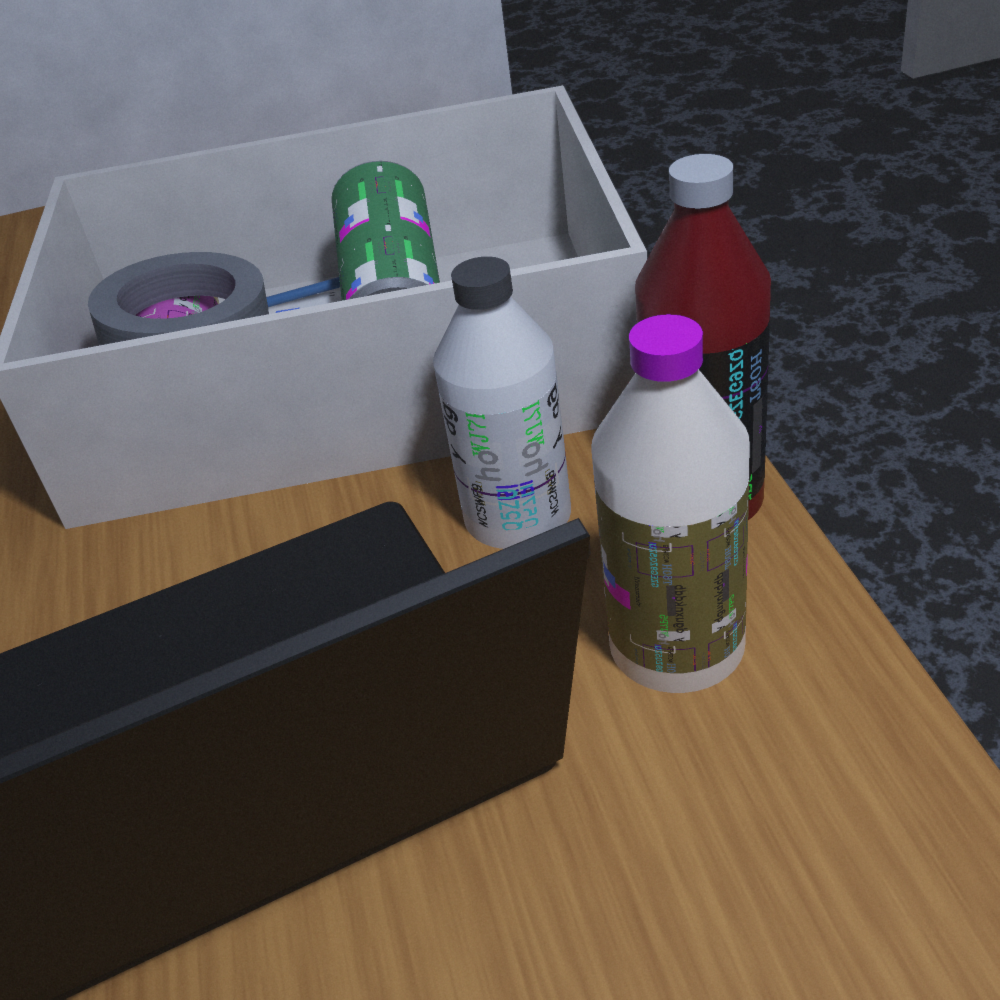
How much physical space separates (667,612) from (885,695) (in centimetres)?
11.8

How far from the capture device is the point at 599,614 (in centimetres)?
62.2

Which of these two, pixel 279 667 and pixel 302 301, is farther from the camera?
pixel 302 301

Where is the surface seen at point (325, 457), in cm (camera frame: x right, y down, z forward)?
(-10.9, -2.7, 72.7)

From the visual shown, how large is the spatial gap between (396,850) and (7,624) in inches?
11.52

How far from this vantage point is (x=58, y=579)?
0.70 m

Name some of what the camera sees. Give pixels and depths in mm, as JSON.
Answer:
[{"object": "bottle", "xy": [673, 515], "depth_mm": 499}]

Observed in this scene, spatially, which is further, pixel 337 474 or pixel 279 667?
pixel 337 474

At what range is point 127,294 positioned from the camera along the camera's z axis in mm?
768

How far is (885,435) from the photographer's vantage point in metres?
1.74

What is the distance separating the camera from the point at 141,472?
2.344 feet

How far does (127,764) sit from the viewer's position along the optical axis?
1.186 feet

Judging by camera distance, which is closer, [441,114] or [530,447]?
[530,447]

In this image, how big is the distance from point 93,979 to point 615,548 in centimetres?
29.1

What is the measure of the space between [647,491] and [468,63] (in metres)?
0.77

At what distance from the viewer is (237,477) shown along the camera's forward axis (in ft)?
2.39

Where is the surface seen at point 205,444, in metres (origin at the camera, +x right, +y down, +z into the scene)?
(-0.179, -0.034, 0.708)

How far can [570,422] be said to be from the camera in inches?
29.03
